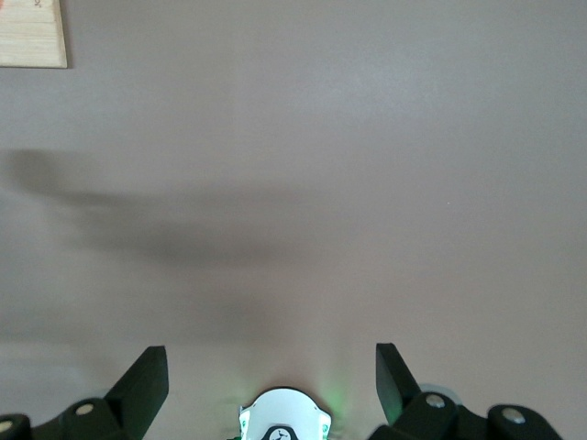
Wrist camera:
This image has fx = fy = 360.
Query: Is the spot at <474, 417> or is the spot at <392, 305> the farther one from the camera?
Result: the spot at <392, 305>
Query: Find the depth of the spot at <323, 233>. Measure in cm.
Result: 63.8 centimetres
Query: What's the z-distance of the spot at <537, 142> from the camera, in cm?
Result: 58.0 centimetres
